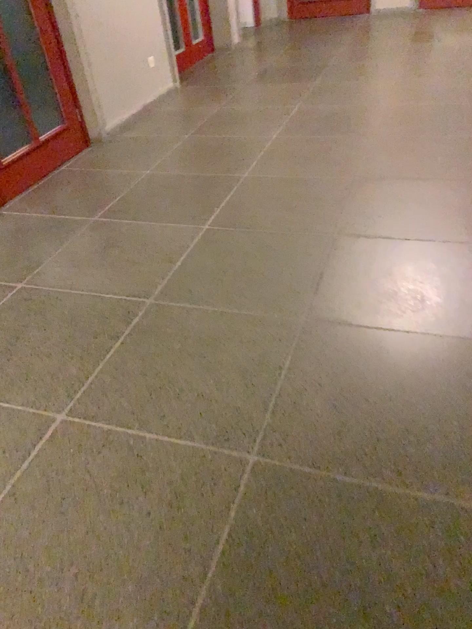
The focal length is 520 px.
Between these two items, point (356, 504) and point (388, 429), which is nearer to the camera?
point (356, 504)

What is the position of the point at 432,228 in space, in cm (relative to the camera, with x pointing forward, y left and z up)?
(252, -96, 38)

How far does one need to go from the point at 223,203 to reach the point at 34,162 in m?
1.41

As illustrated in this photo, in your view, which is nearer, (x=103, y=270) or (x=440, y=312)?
(x=440, y=312)

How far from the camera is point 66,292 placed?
7.93 ft

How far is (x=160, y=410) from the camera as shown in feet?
5.79

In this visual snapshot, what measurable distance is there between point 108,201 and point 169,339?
57.8 inches

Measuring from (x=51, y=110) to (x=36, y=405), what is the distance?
2.57 m

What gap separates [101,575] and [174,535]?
0.67 ft

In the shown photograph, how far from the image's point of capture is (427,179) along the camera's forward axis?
2.95m

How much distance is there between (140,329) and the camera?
213 centimetres

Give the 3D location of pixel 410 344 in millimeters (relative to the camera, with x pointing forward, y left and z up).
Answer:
(1884, -636, -131)

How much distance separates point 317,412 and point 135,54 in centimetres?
397

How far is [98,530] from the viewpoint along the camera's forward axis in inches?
56.2

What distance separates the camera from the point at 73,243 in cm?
281

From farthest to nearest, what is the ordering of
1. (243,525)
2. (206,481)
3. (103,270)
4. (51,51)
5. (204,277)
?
(51,51), (103,270), (204,277), (206,481), (243,525)

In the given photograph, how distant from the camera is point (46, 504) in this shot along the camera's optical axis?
59.8 inches

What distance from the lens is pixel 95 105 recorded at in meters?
3.93

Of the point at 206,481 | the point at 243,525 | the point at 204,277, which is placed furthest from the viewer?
the point at 204,277

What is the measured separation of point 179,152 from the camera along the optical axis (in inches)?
148

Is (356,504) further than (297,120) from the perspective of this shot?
No

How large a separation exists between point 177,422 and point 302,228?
1331 mm

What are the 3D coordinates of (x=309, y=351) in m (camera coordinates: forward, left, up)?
(1.91, -0.27, -0.16)
